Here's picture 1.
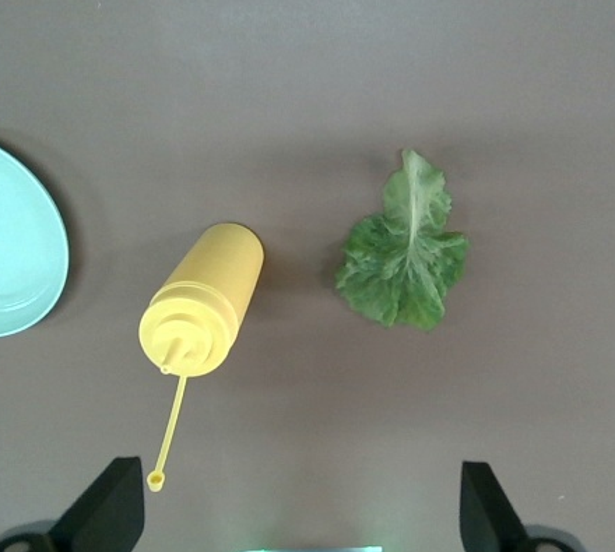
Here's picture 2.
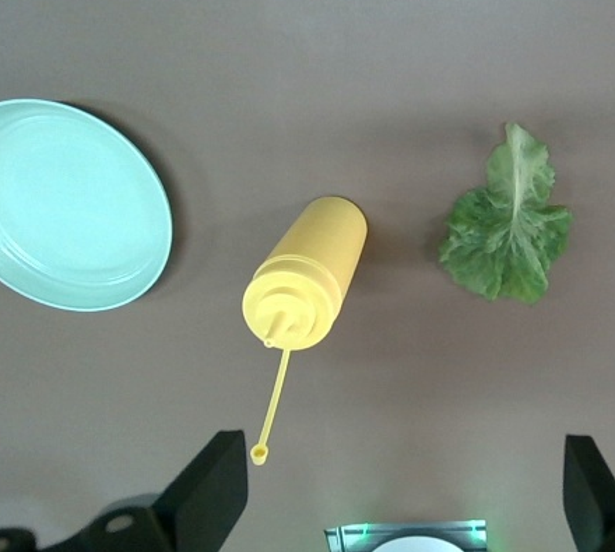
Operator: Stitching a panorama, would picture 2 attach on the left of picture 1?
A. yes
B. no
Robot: A
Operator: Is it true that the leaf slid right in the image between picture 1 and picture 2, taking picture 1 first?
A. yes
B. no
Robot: A
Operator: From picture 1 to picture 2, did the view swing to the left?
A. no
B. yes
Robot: B
